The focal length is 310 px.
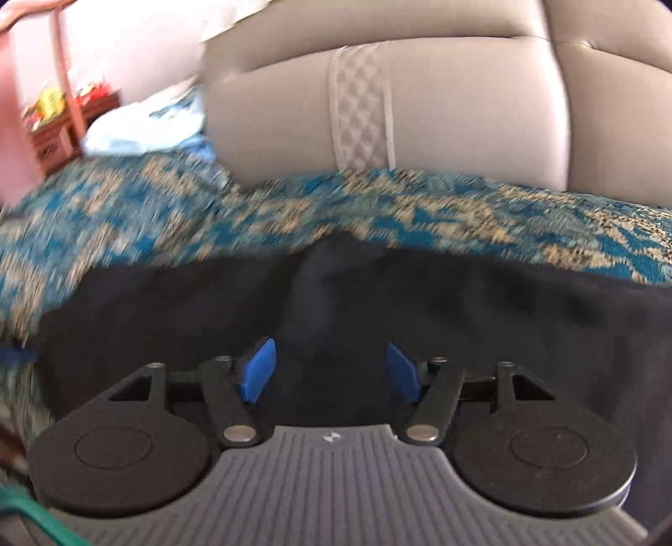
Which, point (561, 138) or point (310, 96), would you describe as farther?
point (310, 96)

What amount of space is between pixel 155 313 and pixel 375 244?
19.8 centimetres

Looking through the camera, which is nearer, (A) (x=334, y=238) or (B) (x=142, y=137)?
(A) (x=334, y=238)

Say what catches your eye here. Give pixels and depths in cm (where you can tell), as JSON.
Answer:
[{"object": "pants", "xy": [167, 306], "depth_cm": 24.5}, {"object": "throw", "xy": [125, 219], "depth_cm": 41.5}, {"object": "fabric", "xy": [323, 294], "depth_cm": 21.9}, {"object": "wooden shelf", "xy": [55, 130]}]

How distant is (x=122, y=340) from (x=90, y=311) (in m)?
0.09

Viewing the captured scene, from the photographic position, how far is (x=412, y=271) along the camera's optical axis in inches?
8.40

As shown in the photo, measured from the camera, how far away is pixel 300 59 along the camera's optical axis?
461 mm

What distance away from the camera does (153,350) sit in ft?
0.71

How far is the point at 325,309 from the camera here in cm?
21.0

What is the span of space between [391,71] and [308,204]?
240 millimetres

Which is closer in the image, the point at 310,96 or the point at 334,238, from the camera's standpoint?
the point at 334,238

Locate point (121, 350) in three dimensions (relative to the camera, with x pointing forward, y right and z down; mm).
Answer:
(220, -182, 72)

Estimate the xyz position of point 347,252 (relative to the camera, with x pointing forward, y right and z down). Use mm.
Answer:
(242, 12, -11)

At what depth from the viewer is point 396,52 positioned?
39.1cm

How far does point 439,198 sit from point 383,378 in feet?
0.84

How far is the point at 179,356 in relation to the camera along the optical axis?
20.7 centimetres

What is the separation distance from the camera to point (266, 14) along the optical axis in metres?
0.44

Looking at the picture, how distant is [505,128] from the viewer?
1.216ft
